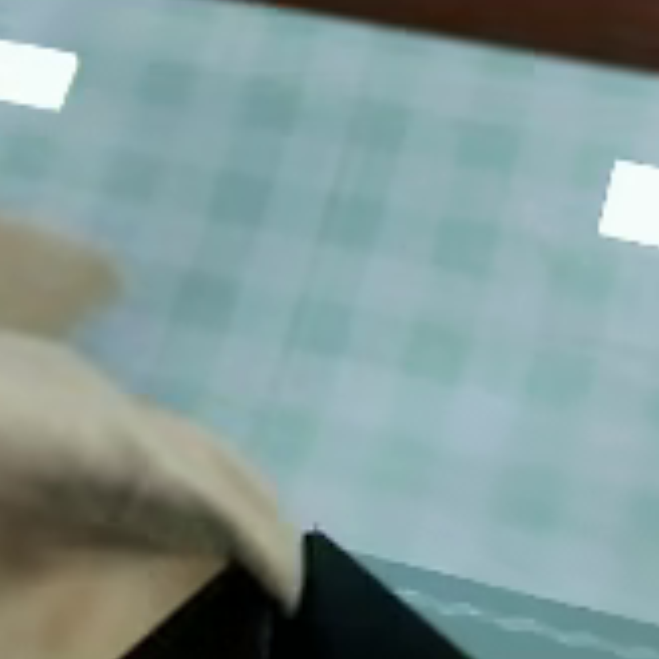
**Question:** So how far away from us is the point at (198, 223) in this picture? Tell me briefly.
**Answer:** Its depth is about 62.5 cm.

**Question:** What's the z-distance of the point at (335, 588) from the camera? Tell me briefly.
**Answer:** Somewhere near 16.2 cm.

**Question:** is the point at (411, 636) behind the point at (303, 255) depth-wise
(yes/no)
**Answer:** no

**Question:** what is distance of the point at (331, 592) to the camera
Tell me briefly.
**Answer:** 15.9 cm, roughly.

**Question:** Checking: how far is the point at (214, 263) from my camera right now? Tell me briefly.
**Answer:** Approximately 61.4 cm.

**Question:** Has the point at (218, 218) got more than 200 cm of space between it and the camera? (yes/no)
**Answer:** no

